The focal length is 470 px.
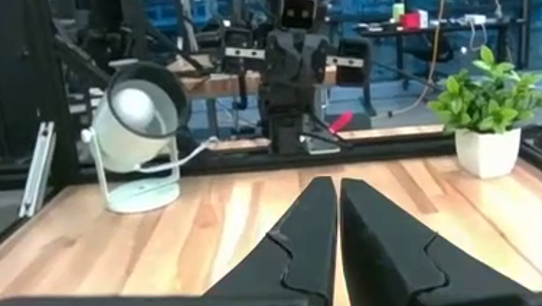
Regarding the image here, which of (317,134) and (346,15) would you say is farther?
(346,15)

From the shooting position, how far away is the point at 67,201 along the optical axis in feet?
2.341

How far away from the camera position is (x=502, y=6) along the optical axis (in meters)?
4.333

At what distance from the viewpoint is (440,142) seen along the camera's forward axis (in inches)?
30.02

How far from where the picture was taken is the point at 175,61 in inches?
85.07

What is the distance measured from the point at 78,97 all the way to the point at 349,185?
0.739 metres

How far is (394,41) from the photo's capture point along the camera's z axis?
451.8 cm

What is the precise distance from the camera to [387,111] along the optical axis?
4.104 meters

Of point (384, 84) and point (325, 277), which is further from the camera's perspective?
point (384, 84)

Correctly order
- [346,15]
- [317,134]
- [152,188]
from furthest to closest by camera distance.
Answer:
1. [346,15]
2. [317,134]
3. [152,188]

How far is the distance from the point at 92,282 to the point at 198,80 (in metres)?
1.313

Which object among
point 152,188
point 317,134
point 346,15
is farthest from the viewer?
point 346,15

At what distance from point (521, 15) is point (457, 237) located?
4.622 meters

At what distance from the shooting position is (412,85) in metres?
4.663

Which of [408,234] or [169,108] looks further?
[169,108]

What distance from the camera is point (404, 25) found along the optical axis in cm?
414.0

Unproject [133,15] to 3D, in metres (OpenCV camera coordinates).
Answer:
(-0.710, -0.716, 2.435)

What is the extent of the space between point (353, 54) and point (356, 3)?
4.207 meters

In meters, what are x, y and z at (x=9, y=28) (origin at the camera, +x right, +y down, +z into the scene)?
(-1.651, -0.791, 3.008)

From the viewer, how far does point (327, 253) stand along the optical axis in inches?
2.78

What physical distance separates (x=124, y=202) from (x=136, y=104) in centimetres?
14.8

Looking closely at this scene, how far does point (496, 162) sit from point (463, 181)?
0.171ft

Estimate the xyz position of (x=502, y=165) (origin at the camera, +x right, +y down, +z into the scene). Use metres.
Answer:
(0.324, 0.017, 0.640)
